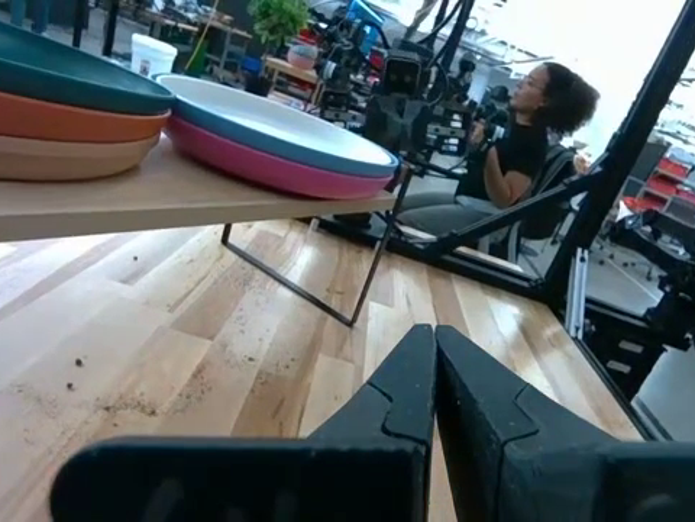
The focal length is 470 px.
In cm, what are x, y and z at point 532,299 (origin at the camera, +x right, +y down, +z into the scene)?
(31.8, 6.6, 77.8)

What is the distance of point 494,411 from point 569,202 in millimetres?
756

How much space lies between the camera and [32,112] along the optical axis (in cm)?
19.6

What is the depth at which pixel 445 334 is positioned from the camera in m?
0.096

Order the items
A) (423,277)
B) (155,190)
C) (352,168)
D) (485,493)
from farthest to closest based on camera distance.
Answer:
(423,277), (352,168), (155,190), (485,493)

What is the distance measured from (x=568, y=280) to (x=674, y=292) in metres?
0.218

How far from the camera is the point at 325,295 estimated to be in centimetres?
55.3

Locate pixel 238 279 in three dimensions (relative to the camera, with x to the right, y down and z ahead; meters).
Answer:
(-0.116, 0.020, 0.521)

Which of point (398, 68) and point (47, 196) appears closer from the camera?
point (47, 196)

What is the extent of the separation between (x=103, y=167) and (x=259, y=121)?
0.788 feet

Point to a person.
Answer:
(530, 123)

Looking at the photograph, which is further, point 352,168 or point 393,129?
point 393,129

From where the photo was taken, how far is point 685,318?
772mm

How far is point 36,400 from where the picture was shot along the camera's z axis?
0.989ft

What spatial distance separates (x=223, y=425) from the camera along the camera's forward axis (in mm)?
327

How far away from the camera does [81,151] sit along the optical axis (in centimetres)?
21.7

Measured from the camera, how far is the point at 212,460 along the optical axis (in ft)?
0.114

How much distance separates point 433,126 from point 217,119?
36.1cm
